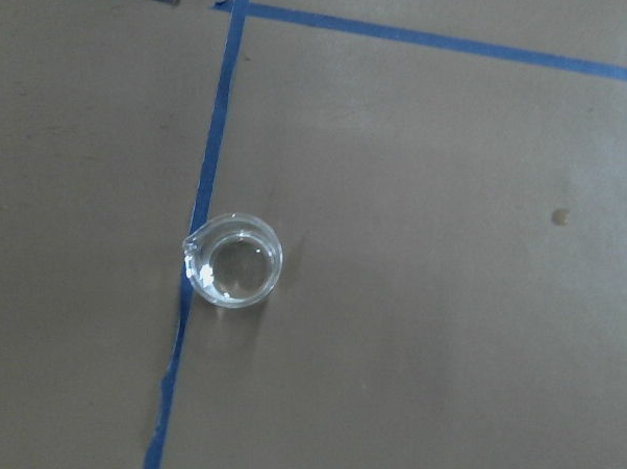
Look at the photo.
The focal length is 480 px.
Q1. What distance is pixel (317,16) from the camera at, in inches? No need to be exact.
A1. 14in

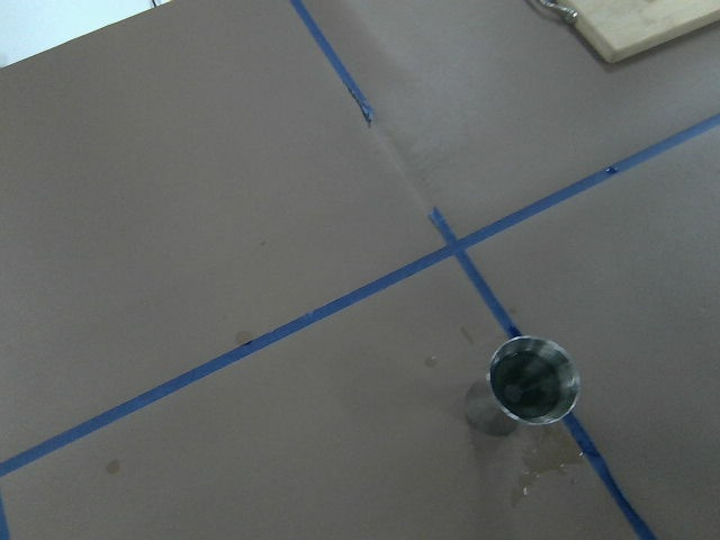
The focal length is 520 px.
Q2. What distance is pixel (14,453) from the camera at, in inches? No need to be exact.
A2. 15in

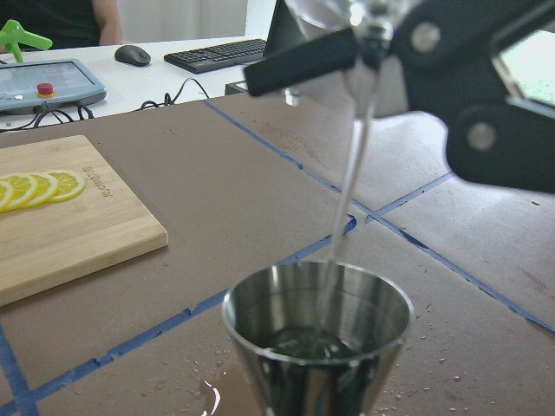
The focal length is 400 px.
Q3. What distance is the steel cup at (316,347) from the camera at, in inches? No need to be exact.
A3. 8in

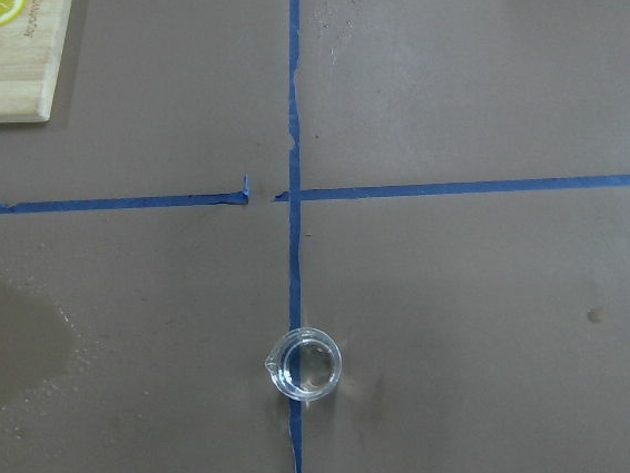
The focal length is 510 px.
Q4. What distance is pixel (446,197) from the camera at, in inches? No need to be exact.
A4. 18in

